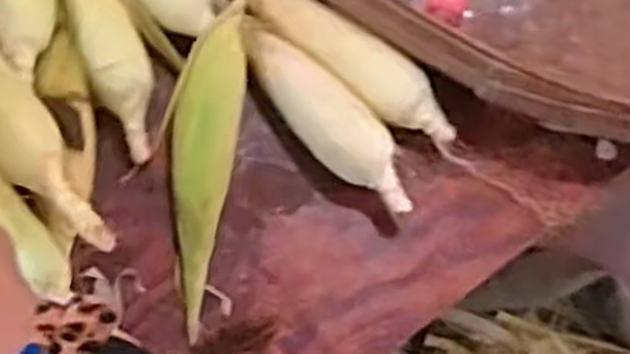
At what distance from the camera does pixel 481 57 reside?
0.79 metres

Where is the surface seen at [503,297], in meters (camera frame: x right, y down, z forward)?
(0.247, 0.158, 1.299)

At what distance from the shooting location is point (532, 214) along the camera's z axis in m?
0.85

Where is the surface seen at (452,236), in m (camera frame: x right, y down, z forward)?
(0.115, 0.050, 0.826)

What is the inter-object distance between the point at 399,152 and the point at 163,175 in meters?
0.21

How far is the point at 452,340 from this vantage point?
1.29 meters

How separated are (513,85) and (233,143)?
234 mm

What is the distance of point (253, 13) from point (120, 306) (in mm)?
275

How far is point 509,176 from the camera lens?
84.6 cm

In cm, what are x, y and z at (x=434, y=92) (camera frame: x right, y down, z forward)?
(10.2, -7.3, 83.7)

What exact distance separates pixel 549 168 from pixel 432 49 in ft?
0.52

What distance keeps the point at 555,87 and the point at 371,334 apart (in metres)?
0.25

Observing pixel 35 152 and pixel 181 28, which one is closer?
pixel 35 152

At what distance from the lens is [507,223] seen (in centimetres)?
83.8

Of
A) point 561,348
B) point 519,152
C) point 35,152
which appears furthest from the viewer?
point 561,348

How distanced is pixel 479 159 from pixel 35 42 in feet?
1.28

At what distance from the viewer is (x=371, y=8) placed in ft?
2.64

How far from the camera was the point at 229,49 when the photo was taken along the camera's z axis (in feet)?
2.59

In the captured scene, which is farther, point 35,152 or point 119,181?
point 119,181

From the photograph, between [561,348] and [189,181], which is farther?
[561,348]

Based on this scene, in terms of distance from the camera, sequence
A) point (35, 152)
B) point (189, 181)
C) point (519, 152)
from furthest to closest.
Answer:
point (519, 152), point (189, 181), point (35, 152)

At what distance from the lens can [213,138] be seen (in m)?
0.78

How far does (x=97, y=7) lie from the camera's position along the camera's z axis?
2.647 feet
